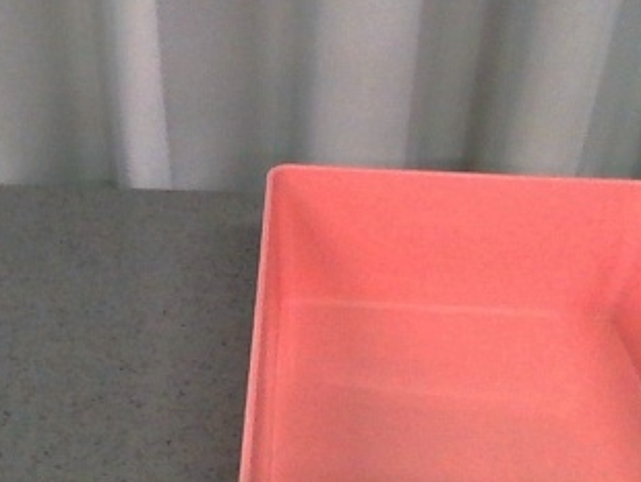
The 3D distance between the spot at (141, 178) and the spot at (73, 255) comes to 4 inches.
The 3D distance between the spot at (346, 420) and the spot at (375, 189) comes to 6 inches.
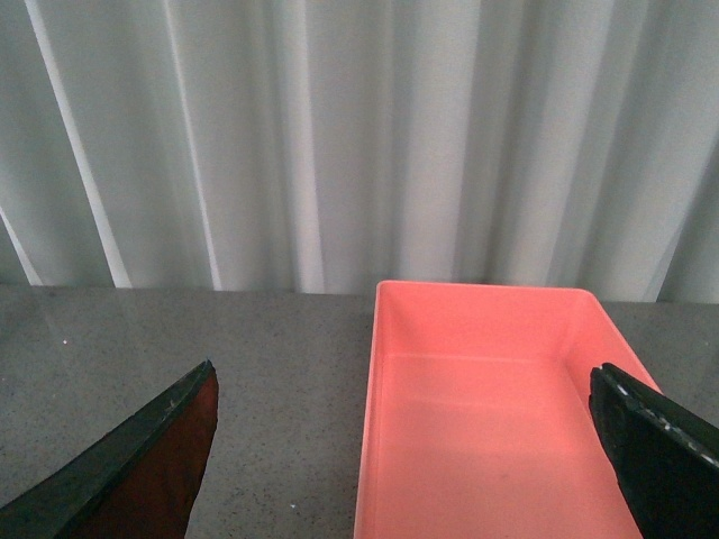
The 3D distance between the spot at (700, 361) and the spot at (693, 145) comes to 11 inches.
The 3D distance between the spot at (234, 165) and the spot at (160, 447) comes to 23 inches.
